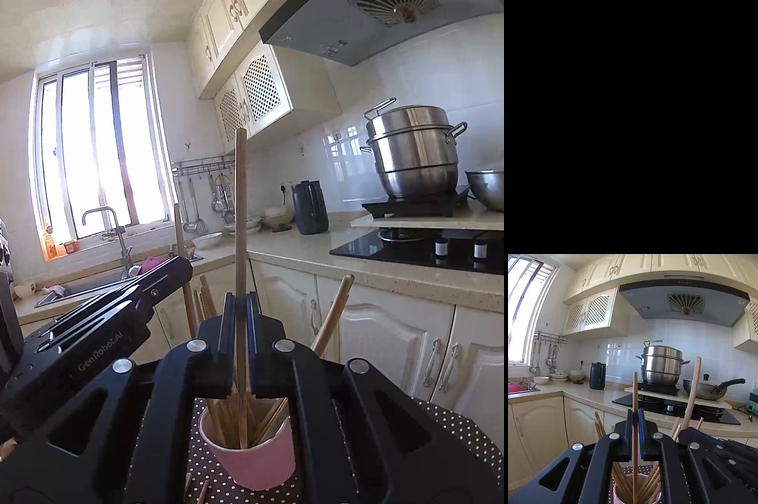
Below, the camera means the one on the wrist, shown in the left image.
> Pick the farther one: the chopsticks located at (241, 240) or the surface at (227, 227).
the surface at (227, 227)
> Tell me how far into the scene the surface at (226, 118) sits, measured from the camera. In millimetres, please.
1328 mm
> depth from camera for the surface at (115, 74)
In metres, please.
1.131 m
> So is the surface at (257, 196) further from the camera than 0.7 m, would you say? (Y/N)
Y
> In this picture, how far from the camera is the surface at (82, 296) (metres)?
0.731 m
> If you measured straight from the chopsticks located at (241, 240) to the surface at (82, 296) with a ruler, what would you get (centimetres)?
89.8 cm
